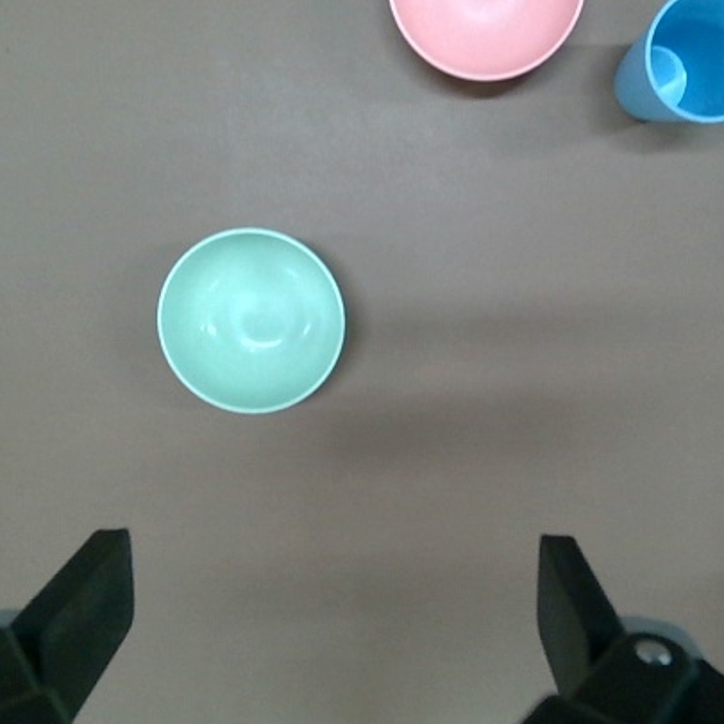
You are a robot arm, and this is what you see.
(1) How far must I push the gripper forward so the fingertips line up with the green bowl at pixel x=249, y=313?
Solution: Approximately 38.7 cm
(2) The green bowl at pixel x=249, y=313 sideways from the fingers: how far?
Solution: Left 9.4 cm
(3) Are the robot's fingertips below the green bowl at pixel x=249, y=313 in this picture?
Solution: Yes
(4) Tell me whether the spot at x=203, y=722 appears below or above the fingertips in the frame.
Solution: Below
